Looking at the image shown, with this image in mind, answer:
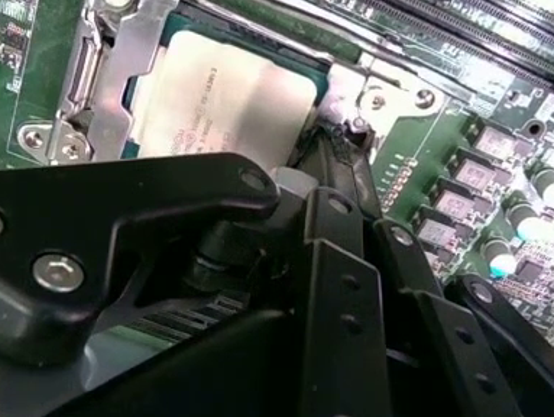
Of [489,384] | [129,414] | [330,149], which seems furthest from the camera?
[330,149]

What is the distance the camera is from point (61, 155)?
163 mm

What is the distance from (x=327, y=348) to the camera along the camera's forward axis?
78 mm

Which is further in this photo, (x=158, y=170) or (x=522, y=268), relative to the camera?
(x=522, y=268)

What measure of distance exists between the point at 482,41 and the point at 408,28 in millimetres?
19

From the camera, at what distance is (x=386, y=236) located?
0.121 m

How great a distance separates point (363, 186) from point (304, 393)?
77 mm

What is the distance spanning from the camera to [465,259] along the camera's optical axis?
17.9cm

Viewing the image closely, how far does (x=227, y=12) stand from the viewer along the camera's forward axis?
0.141 m

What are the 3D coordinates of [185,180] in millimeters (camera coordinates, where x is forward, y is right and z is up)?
(104, -16, 5)

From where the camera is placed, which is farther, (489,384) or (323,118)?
(323,118)

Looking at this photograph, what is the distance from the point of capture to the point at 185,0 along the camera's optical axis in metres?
0.139

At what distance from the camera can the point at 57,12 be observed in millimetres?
147

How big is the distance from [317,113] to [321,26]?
0.022 metres

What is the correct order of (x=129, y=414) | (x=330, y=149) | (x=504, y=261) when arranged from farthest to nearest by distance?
(x=504, y=261), (x=330, y=149), (x=129, y=414)

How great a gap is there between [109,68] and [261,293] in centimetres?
7.6

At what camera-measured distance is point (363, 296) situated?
0.093 meters

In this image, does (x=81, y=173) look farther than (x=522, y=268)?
No

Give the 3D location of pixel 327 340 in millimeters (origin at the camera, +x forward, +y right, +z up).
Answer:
(79, 7, -18)

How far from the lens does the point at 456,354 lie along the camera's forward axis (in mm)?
89

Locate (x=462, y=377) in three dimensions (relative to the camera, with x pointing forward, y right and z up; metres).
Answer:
(0.084, 0.027, -0.025)

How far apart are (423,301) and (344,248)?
0.017 metres
